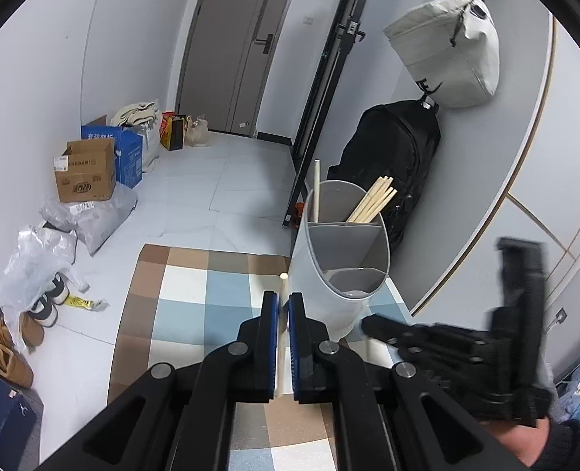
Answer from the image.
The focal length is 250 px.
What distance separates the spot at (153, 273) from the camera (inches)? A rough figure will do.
I'd estimate 12 in.
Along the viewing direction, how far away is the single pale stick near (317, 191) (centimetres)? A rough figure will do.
26 cm from the camera.
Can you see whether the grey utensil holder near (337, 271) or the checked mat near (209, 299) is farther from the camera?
I'd go with the checked mat.
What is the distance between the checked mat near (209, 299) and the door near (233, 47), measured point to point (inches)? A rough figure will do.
roughly 93 in
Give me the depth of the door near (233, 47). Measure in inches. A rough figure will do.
About 69 in from the camera.
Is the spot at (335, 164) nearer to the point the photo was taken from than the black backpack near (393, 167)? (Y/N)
N
